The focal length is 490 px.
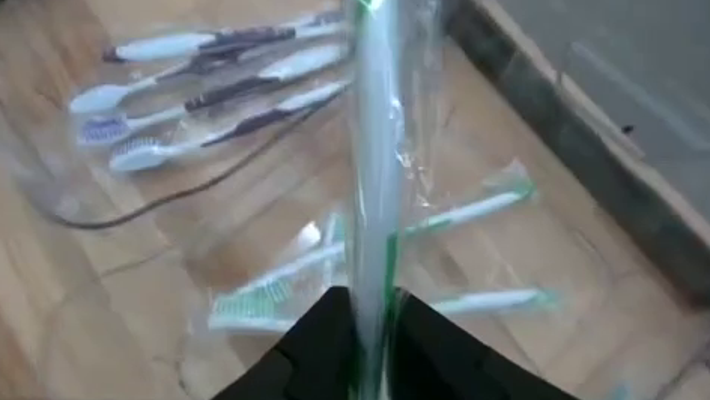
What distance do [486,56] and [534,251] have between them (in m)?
0.130

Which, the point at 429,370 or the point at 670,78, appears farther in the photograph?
the point at 670,78

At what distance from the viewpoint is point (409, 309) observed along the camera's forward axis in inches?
3.63

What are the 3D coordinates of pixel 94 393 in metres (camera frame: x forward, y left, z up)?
(0.248, 0.140, -0.104)

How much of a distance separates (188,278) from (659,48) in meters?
0.328

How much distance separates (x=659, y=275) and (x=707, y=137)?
89 mm

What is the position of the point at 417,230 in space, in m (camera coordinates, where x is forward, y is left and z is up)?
(0.286, -0.035, -0.018)

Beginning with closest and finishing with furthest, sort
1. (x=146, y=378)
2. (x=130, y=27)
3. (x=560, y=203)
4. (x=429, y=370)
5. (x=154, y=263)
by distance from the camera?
1. (x=429, y=370)
2. (x=146, y=378)
3. (x=154, y=263)
4. (x=560, y=203)
5. (x=130, y=27)

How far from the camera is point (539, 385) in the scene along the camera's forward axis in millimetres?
65

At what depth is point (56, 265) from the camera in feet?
0.886

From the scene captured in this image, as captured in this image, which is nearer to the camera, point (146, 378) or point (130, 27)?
point (146, 378)

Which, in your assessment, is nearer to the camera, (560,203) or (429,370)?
(429,370)

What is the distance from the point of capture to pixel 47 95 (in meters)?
0.308

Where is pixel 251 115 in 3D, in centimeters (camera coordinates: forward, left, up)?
(30.4, 6.5, 5.3)

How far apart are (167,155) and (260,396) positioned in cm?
25.8

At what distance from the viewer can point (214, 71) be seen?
0.309 metres

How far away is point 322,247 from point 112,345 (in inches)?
5.06

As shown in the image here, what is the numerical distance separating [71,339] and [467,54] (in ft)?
0.979

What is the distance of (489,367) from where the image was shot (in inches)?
2.72

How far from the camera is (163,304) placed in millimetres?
267

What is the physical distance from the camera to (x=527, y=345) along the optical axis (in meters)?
0.271

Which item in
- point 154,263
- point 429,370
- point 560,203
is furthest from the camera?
point 560,203

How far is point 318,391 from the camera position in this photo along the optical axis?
0.198 feet
